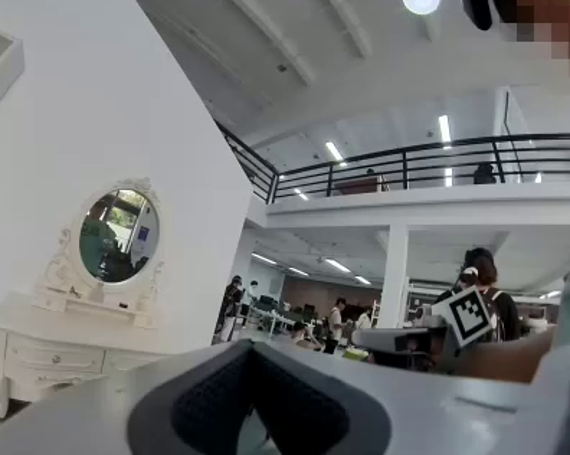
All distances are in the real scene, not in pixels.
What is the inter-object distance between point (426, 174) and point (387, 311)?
2.350 meters

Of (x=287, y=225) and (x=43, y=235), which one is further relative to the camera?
(x=287, y=225)

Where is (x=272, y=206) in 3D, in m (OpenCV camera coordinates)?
(-0.246, -0.433, 4.484)

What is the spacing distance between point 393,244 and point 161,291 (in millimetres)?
2918

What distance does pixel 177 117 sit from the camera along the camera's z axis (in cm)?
143.4

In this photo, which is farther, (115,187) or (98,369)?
(115,187)

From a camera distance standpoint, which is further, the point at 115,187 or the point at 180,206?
the point at 180,206

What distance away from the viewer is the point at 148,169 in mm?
1250

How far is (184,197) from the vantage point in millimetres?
1479

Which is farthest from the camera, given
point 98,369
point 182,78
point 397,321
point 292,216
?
point 292,216

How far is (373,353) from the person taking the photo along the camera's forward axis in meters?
0.286

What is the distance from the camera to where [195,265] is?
5.071 ft

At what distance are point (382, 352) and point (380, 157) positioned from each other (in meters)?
4.328

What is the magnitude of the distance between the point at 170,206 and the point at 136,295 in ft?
2.143

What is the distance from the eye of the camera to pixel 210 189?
5.540ft

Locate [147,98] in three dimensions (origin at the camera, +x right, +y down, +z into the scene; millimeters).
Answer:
(-944, -943, 1231)

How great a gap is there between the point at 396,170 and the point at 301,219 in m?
1.870

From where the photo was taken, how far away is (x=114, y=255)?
106.3cm

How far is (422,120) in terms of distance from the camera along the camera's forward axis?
188.36 inches

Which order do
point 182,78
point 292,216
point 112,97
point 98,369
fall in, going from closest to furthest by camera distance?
point 98,369
point 112,97
point 182,78
point 292,216

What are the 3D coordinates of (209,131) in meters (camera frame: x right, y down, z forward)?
(-0.620, -0.824, 1.689)

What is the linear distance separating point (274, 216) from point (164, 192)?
3.107m

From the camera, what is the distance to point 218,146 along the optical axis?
5.807 ft
